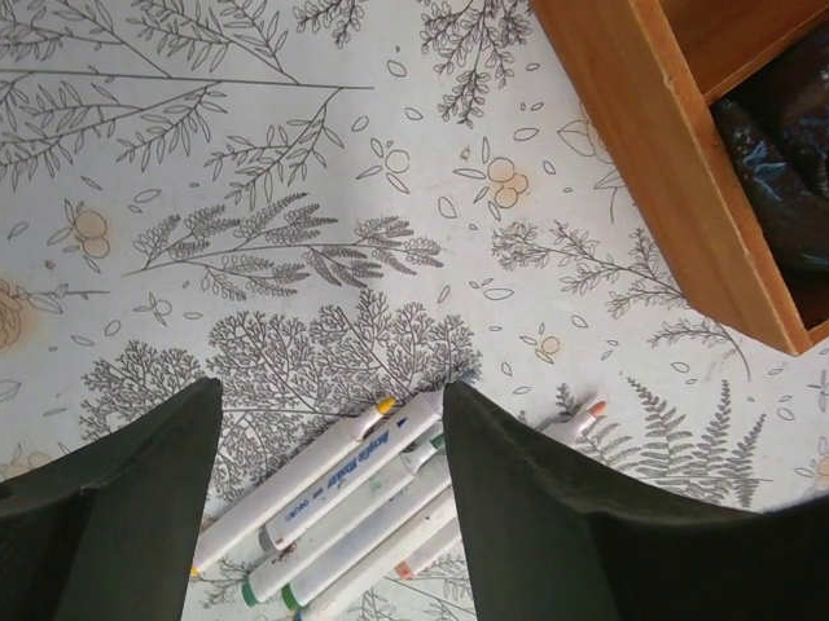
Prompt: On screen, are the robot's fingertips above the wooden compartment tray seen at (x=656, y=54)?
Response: No.

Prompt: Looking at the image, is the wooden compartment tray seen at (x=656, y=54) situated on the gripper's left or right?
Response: Right.

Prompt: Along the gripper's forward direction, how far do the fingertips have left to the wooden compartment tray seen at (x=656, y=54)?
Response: About 0.06 m.

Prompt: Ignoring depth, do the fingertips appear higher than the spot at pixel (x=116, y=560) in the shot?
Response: Yes.

